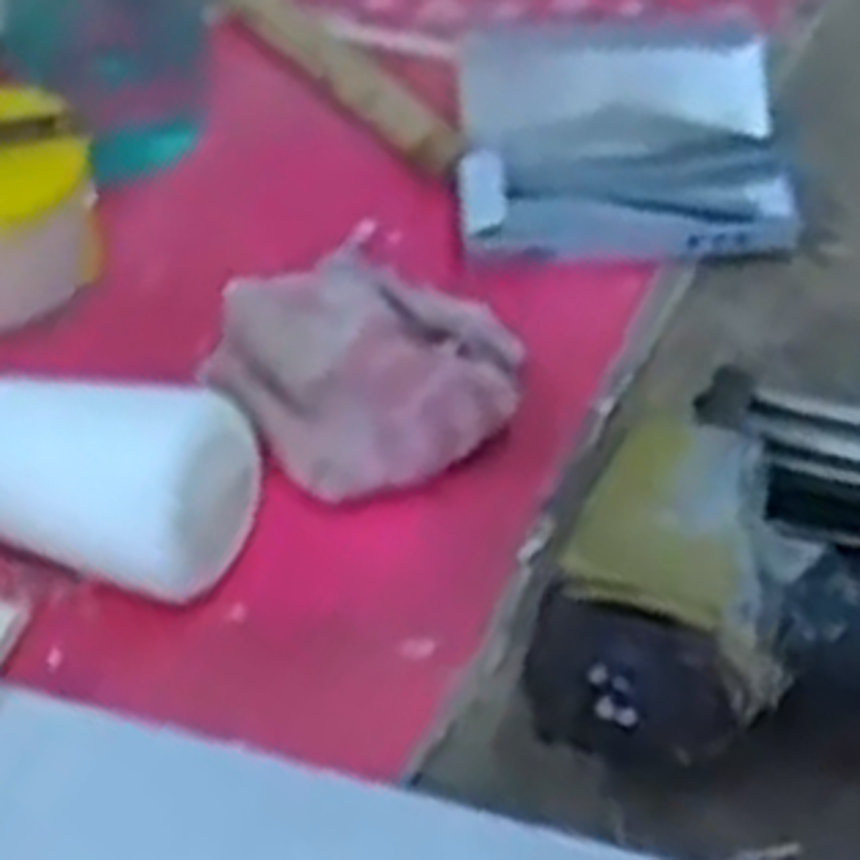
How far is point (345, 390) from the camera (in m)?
0.69
